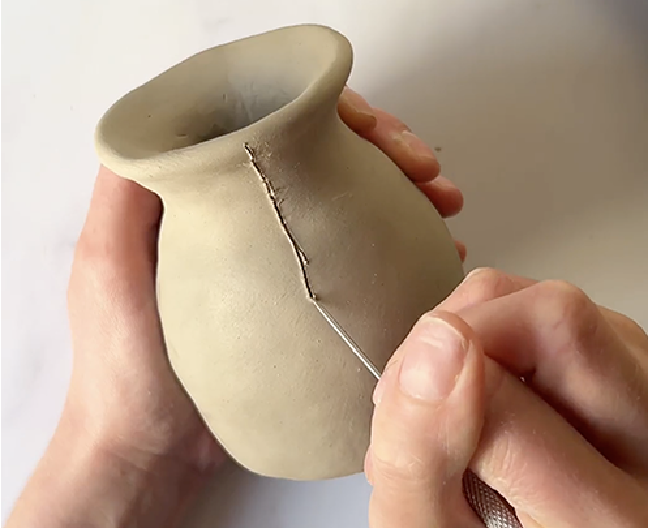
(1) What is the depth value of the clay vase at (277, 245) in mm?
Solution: Estimated at 301 millimetres.
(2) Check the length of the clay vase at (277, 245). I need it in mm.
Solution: That's around 120 millimetres.
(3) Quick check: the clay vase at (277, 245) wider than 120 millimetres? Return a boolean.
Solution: false
